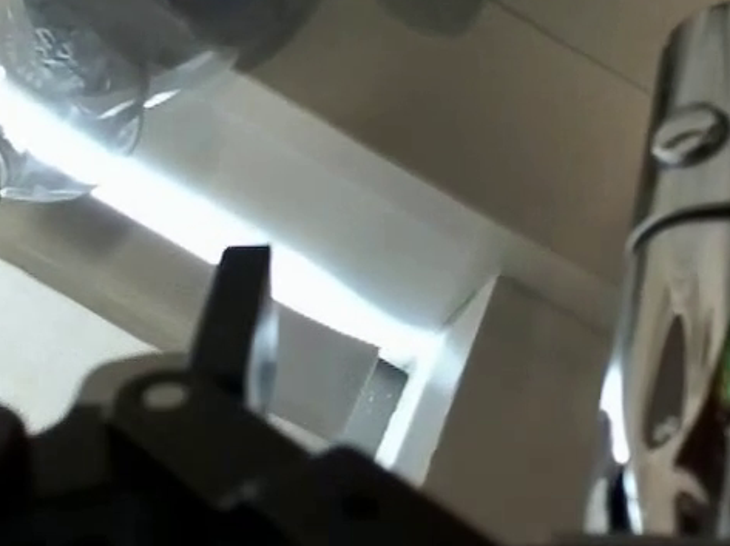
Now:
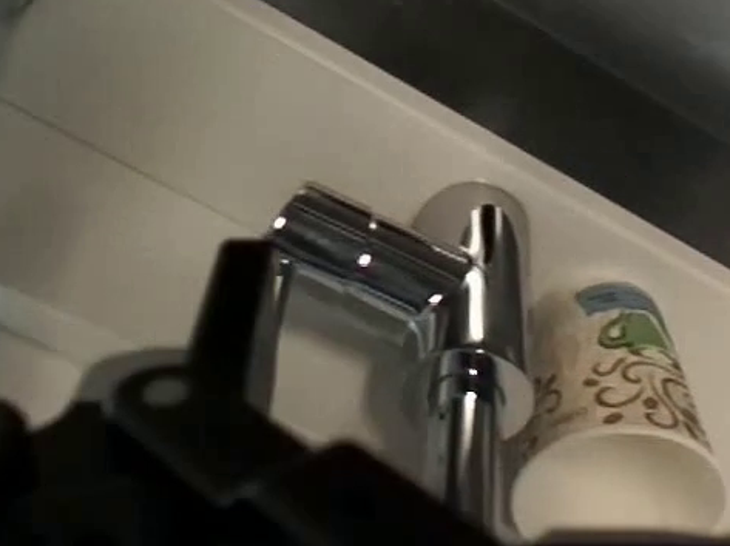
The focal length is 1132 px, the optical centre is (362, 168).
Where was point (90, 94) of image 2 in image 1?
[607, 3]
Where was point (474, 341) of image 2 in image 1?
out of view
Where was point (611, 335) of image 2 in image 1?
out of view
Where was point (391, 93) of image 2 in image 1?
out of view
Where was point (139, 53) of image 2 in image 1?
out of view
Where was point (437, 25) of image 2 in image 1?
out of view
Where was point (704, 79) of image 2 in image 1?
out of view
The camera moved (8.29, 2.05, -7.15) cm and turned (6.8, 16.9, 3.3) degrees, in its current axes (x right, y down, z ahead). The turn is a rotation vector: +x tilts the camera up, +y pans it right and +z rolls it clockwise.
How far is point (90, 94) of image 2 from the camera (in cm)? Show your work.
In image 1: (607, 3)
Lens distortion: small
With the camera's turn undone = (607, 3) rotated by (-6.8, -16.9, -3.3) degrees = (262, 137)
Parallax in x = 262 − 90 = 172 px
Pixels from centre = 262 − 362 = -100 px
Depth = (focal length × move right − pixels from centre × move ahead) ÷ parallax = (1132 × 8.29 − (-100) × (-7.15)) ÷ 172 = (9384.28 − 715) ÷ 172 = 8669.28 ÷ 172 = 50.4 cm
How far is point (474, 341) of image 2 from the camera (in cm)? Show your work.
In image 1: out of view, so can't triangulate
Depth ≈ 44.5 cm
